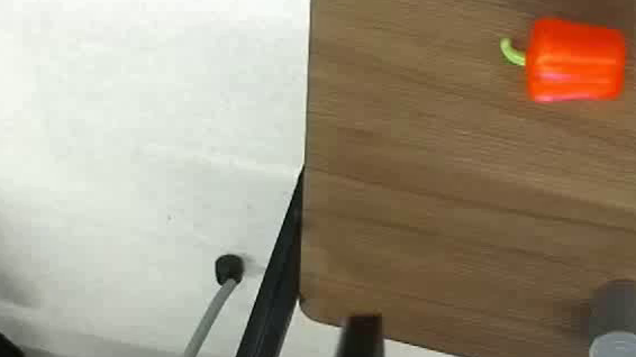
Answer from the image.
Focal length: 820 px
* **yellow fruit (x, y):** no yellow fruit in this image
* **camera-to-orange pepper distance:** 0.5 metres
